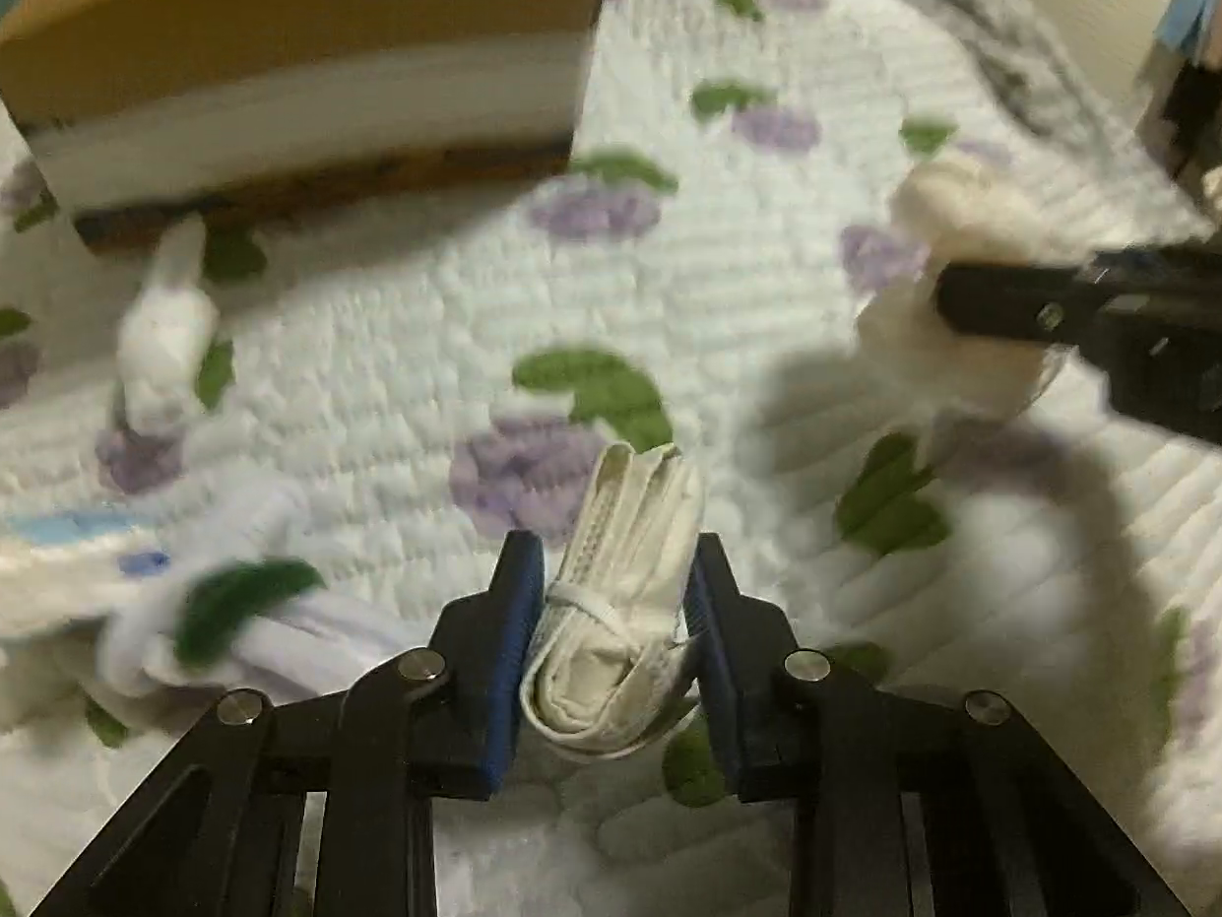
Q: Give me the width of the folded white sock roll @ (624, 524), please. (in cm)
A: Approximately 2.1 cm.
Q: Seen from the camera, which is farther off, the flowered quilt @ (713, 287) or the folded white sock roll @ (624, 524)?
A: The flowered quilt is farther.
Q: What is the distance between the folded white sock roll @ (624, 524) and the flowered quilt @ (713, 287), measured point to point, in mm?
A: It's about 120 mm.
